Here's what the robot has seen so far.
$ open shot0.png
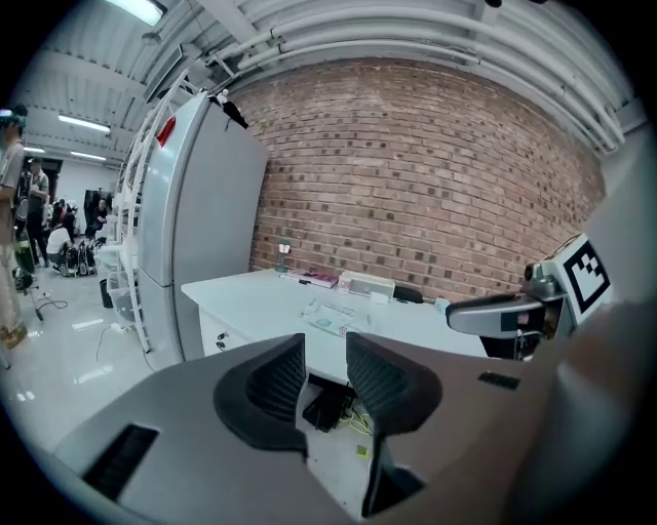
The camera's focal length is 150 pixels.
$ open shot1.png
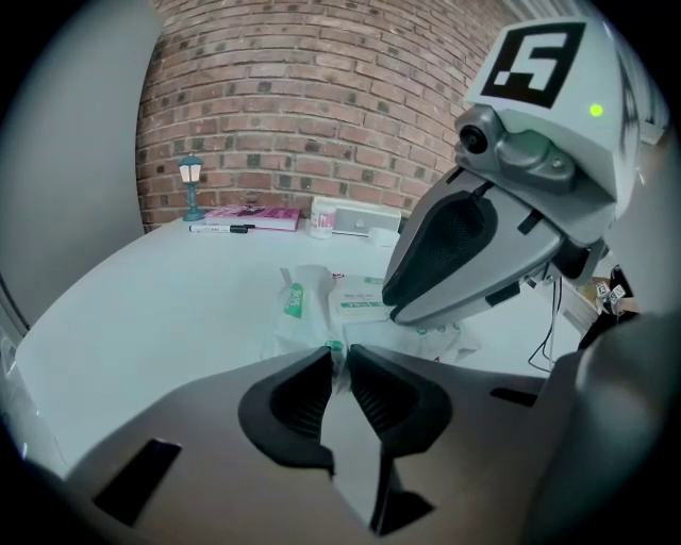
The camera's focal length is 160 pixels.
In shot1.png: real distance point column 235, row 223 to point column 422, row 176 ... 622 mm
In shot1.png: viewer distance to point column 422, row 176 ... 503 mm
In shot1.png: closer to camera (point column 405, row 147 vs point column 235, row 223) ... Point column 235, row 223
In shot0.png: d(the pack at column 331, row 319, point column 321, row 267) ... 537 mm
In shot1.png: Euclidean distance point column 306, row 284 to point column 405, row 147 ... 580 mm
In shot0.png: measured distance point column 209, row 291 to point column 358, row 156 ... 967 mm
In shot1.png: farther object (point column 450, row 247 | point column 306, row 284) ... Point column 306, row 284
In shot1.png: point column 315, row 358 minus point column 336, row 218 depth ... -304 mm
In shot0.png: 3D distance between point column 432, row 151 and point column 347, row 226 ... 668 mm
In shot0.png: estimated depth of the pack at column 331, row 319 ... 361 mm
